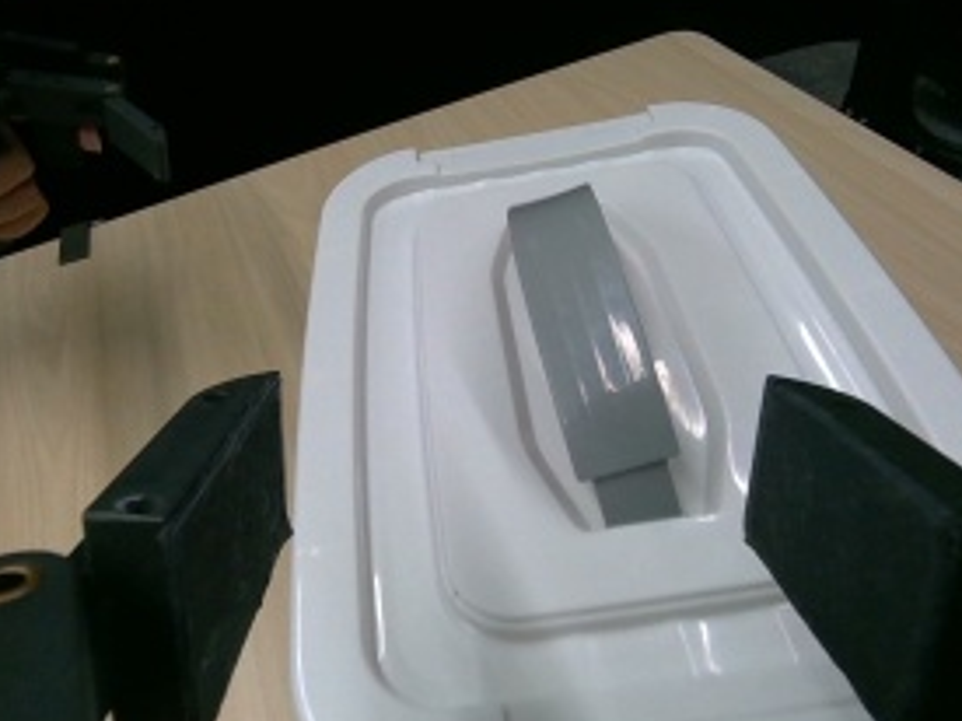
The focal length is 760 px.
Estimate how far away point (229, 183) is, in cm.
56.8
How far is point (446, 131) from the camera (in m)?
0.57
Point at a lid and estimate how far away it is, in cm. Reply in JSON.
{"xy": [439, 435], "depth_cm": 20.1}
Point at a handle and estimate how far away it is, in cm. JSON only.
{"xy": [585, 358], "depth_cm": 17.8}
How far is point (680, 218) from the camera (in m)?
0.26
